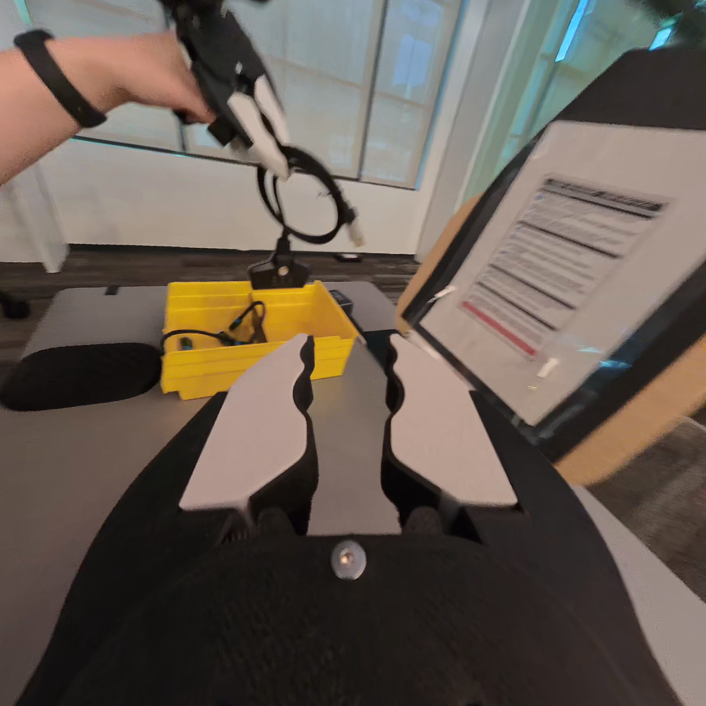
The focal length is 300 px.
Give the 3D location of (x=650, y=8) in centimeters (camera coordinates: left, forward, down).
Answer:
(-323.8, 322.2, -375.0)

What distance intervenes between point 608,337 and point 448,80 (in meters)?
3.606

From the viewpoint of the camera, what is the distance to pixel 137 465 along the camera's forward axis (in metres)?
0.363

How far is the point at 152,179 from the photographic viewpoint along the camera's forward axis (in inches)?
89.41

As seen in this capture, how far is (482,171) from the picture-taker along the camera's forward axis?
3151 mm

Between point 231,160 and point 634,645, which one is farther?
point 231,160

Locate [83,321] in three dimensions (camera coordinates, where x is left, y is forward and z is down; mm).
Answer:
(506, 556, -59)

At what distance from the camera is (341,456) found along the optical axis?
422mm

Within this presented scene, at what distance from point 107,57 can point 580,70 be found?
507.9cm

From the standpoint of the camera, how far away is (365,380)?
0.565m

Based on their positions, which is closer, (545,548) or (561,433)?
(545,548)

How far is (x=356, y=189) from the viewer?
2.997 metres

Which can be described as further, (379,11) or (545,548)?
(379,11)

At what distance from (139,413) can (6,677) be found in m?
0.257

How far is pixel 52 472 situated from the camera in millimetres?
340

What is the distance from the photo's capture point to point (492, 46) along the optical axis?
2.558 m

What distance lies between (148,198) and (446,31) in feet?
9.577

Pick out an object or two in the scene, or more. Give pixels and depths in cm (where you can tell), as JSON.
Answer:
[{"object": "pale plug", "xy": [357, 235], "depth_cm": 39.9}, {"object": "bin", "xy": [236, 366]}, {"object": "framed printed sheet", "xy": [554, 267], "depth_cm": 32.3}, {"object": "grey table", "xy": [76, 477], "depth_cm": 34.0}]
